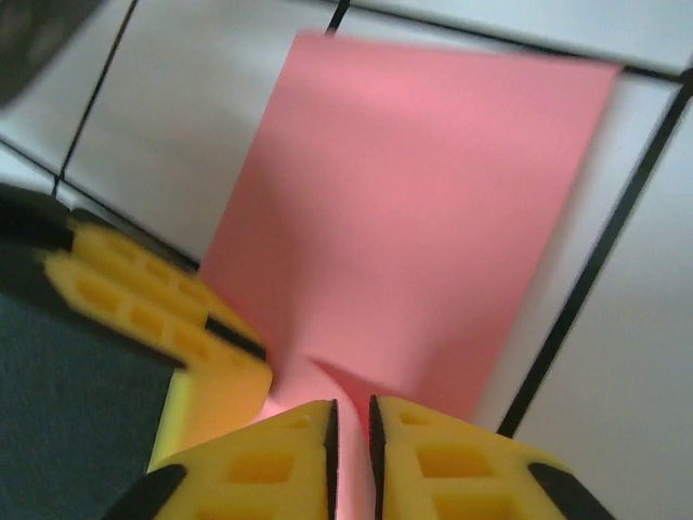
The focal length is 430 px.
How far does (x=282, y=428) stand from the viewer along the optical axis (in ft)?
0.25

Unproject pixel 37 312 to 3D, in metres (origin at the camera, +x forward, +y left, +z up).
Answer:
(0.074, 0.054, -0.008)

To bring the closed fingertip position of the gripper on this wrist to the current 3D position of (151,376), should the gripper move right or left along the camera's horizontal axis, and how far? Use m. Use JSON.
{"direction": "left", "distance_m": 0.041}

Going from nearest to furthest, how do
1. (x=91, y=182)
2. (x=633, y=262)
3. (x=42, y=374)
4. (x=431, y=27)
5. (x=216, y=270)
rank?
1. (x=42, y=374)
2. (x=633, y=262)
3. (x=431, y=27)
4. (x=216, y=270)
5. (x=91, y=182)

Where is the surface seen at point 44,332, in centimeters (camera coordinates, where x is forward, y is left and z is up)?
(7.5, 5.3, -1.2)

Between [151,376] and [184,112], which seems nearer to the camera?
[151,376]

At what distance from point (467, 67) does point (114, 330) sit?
0.363ft

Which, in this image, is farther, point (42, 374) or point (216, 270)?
point (216, 270)

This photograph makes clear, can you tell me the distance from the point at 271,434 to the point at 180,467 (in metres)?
0.02

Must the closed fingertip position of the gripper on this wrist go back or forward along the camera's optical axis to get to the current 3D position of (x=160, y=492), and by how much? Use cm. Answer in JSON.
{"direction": "back", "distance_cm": 3.4}

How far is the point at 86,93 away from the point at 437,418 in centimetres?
19.7

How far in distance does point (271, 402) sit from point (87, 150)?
0.14 meters

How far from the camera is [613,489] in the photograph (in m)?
0.10

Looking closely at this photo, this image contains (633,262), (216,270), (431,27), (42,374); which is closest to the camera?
(42,374)

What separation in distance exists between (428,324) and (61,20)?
218 millimetres

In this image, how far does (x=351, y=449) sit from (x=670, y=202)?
0.332 feet

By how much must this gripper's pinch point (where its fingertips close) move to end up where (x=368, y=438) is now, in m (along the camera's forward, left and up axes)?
(0.024, -0.004, -0.013)

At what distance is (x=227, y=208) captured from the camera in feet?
0.48

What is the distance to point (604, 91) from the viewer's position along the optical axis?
4.12 inches

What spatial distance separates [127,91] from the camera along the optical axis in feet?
0.57

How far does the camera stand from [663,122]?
9.9 cm

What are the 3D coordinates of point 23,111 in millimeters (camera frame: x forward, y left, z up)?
(201, 153, 73)

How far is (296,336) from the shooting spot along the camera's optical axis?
0.13m

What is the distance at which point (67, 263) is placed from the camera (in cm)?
9.4

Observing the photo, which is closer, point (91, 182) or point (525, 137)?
point (525, 137)

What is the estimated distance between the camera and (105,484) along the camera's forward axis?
0.09 meters

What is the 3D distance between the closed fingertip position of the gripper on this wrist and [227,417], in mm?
34
